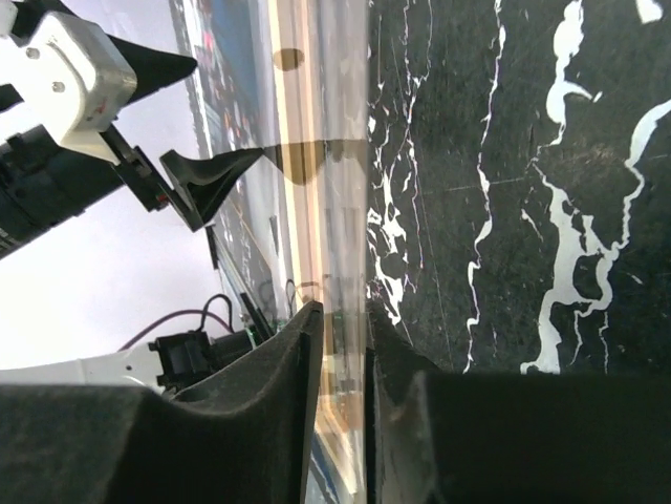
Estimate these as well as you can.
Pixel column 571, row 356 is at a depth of 5 in.
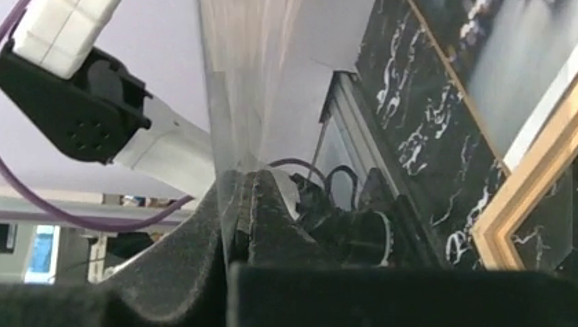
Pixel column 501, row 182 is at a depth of 20 in.
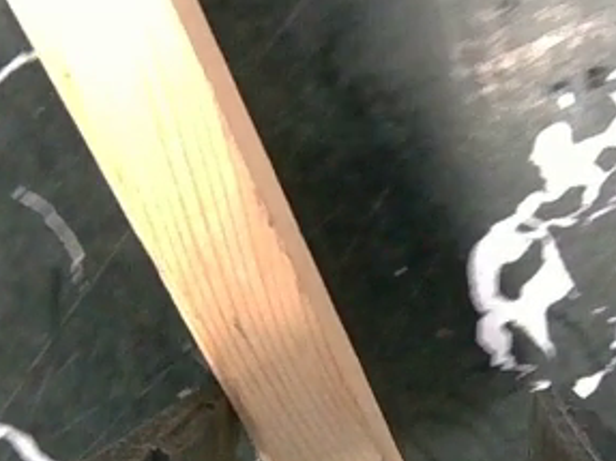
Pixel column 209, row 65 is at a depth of 5 in.
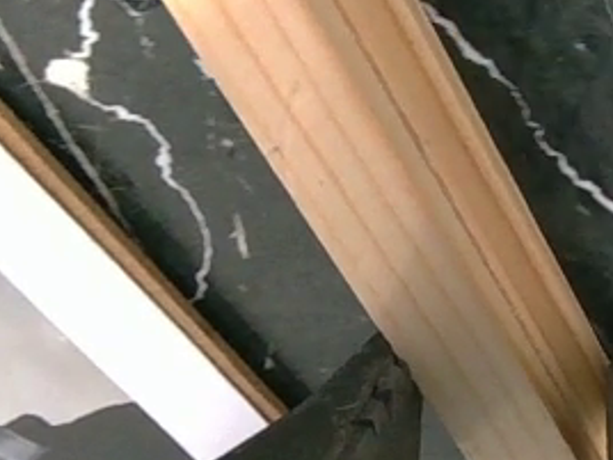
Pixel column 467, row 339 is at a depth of 5 in.
